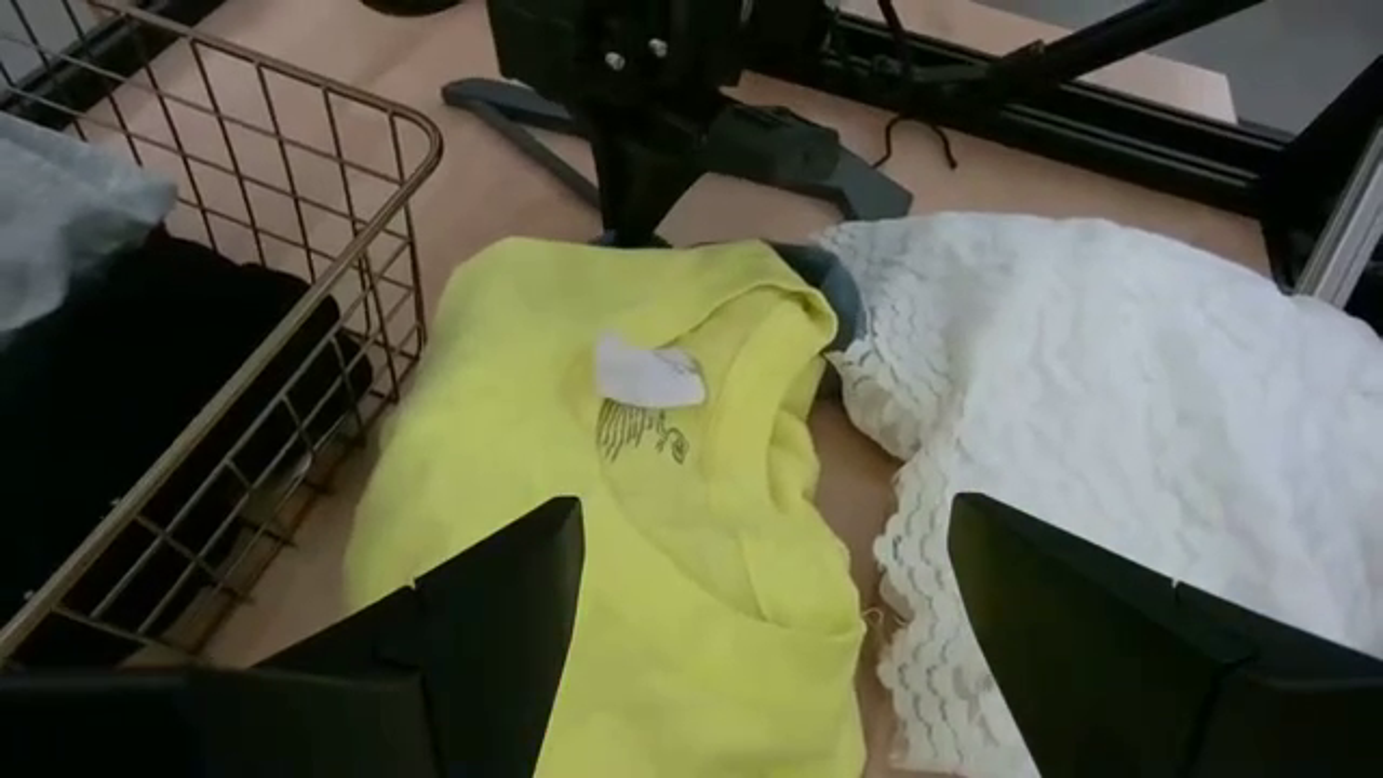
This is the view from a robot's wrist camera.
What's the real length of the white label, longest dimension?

approx. 1.8 in

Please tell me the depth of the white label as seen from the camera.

approx. 11.5 in

